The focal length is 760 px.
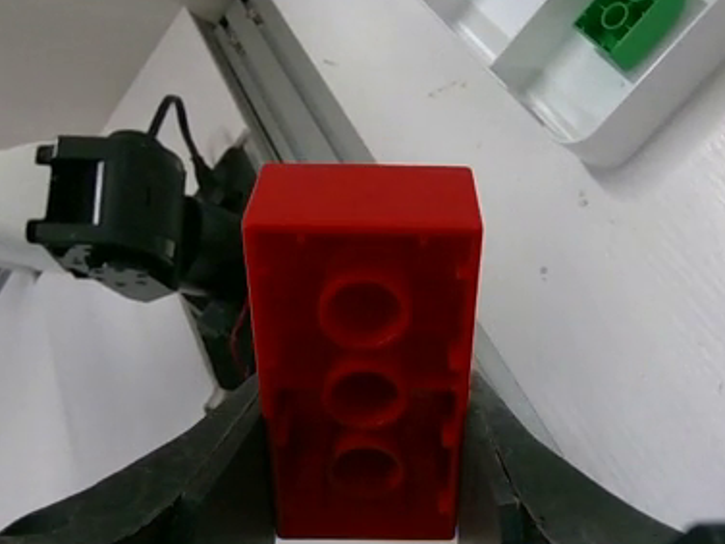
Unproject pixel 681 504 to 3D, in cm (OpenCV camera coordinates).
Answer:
(13.2, 9.6, 30.3)

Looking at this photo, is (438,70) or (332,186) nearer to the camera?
(332,186)

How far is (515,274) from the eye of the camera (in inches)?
15.29

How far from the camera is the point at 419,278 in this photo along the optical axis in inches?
4.04

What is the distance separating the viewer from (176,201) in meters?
0.446

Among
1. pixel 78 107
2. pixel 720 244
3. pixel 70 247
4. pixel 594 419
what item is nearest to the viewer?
pixel 720 244

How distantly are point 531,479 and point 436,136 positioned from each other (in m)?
0.379

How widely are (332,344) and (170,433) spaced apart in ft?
1.627

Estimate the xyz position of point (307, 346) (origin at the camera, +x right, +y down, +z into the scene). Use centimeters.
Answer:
(-0.8, 1.1, 10.8)

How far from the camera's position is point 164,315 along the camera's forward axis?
0.613m

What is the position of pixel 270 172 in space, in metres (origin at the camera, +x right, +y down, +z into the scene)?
(-0.013, -0.015, 0.113)

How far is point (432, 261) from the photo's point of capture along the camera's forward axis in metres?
0.101

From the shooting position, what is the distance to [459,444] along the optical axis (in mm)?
119

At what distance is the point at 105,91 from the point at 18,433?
0.342 metres

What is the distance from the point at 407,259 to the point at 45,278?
0.760m

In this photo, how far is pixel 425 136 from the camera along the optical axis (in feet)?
1.504

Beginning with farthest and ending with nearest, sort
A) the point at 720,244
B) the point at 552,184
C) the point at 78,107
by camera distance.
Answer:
the point at 78,107
the point at 552,184
the point at 720,244

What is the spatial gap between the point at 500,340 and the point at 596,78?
14.1cm

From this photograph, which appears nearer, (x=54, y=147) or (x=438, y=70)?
(x=54, y=147)

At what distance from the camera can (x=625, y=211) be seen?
0.353 metres

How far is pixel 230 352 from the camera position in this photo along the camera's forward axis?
1.773 feet

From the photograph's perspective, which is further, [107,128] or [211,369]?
[107,128]

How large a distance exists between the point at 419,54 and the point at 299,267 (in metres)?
0.403
